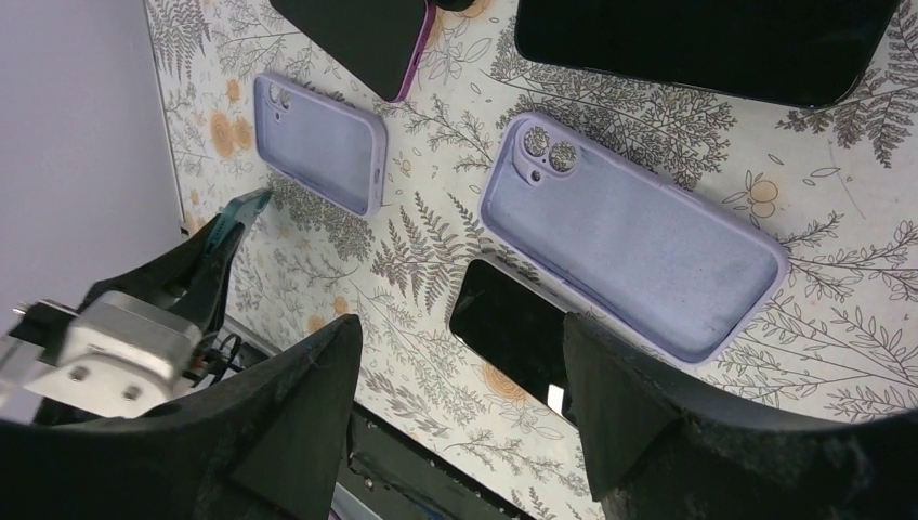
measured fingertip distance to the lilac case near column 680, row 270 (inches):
5.3
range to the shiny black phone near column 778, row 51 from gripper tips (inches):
6.4
